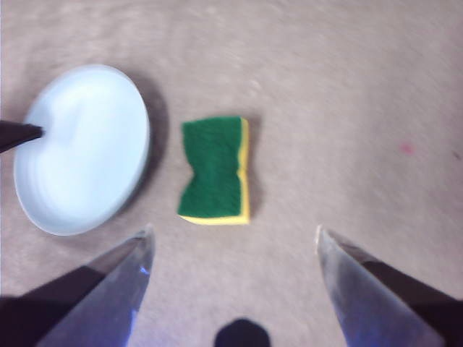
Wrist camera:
Should the hand be moved left or right to match up with the sponge seen at column 215, row 142?
Left for the sponge seen at column 215, row 142.
Should the hand be moved left or right to match up with the plate seen at column 77, row 173?
Left for the plate seen at column 77, row 173.
Along the gripper's pointing direction, would the sponge seen at column 215, row 142 lie beyond a 8 centimeters advance? Write 1 for yes and 0 for no.
1
How far forward along the tool axis does the plate seen at column 77, row 173 sit relative to the gripper's fingertips? [centimetres]
Roughly 26 centimeters ahead of the tips.
